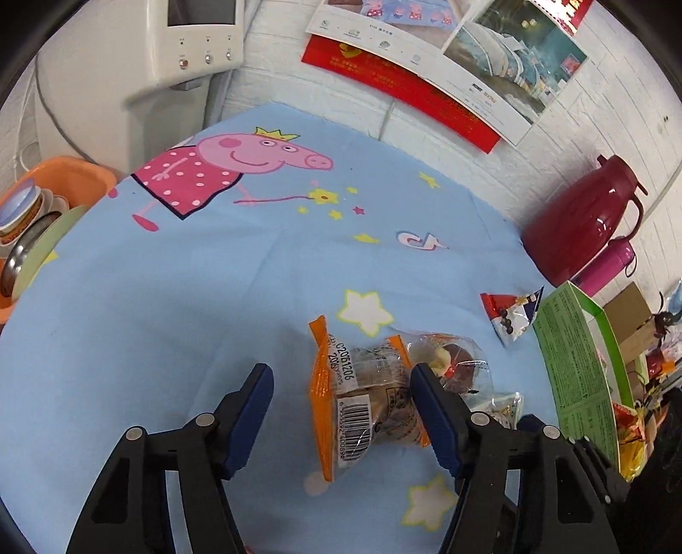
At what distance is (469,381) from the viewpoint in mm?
130

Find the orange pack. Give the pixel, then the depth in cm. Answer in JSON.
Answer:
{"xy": [341, 409], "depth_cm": 9.5}

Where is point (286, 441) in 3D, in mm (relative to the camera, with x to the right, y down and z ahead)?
(-27, 69, 112)

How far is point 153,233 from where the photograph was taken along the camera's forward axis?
0.14 metres

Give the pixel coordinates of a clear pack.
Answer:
[452, 358]

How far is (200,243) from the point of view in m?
0.16

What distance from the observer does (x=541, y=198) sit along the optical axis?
401 millimetres

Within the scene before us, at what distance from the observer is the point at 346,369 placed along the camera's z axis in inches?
4.11

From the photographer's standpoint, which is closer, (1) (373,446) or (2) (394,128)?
(1) (373,446)

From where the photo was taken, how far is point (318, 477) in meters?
0.11

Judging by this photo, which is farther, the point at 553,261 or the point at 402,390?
the point at 553,261

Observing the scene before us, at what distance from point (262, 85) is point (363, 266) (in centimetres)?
42.4

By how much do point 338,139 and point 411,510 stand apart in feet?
1.40

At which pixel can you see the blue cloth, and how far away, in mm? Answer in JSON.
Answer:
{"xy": [170, 298], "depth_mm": 128}

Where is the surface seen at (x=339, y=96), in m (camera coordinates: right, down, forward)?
(-0.005, -0.349, 0.352)

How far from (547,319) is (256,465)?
0.32 meters

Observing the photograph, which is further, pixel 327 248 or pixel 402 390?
pixel 327 248

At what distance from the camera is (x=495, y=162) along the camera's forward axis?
380mm

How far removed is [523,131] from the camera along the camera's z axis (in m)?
0.30
